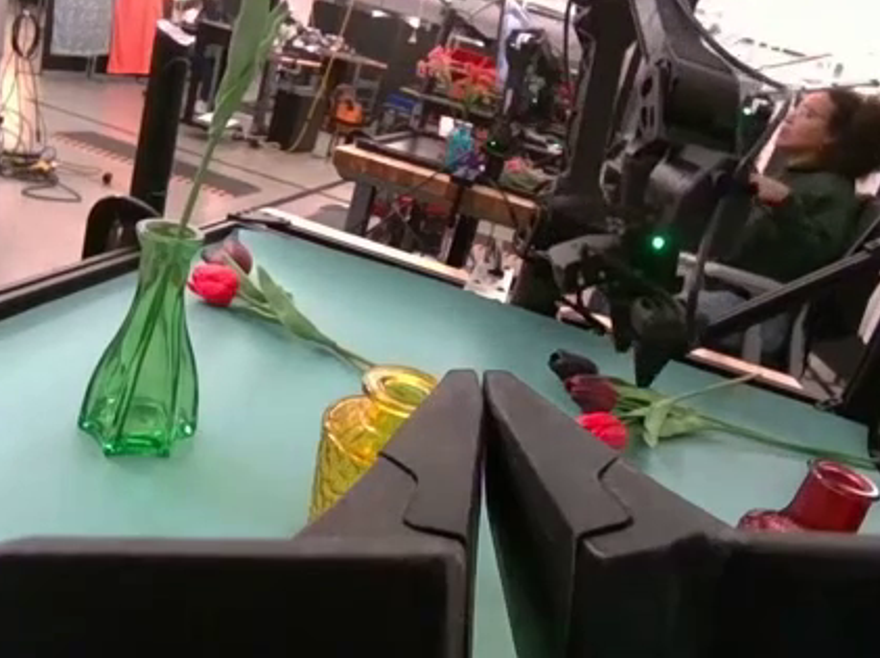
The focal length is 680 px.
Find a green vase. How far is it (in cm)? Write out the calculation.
Location: (139, 408)
Opposite edges: (127, 454), (195, 235)
Span in the image = sqrt((195 - 127)**2 + (454 - 235)**2) = 229 px
Physical span ~ 13.1 cm
Distance = focal length * physical span / span in the image = 680 * 13.1 / 229 = 38.9 cm
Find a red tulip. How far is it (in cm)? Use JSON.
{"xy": [214, 280], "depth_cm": 59.3}
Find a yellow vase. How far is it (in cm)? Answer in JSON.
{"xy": [366, 416], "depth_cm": 33.0}
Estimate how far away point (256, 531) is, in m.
0.35
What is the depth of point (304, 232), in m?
0.85
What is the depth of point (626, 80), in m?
0.69
